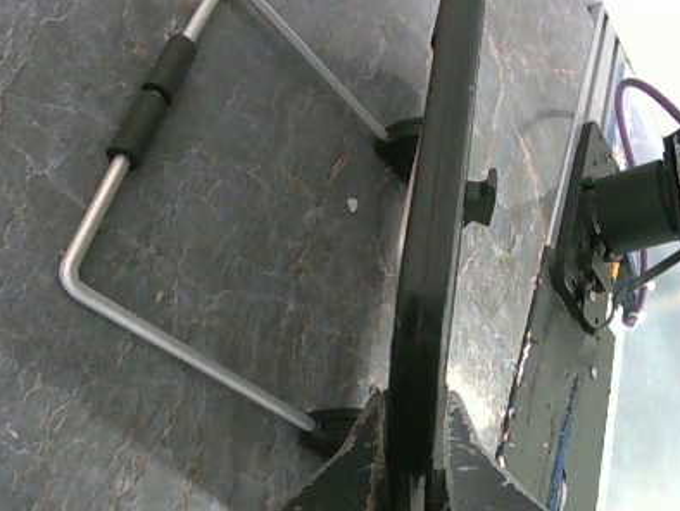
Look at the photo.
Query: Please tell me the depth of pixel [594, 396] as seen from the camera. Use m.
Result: 0.453
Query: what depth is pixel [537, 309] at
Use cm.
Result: 42.3
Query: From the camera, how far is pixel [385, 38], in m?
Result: 0.366
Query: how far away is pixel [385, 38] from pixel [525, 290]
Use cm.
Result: 17.2
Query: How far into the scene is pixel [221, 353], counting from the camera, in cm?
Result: 23.5
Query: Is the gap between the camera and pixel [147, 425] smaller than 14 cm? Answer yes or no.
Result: No.
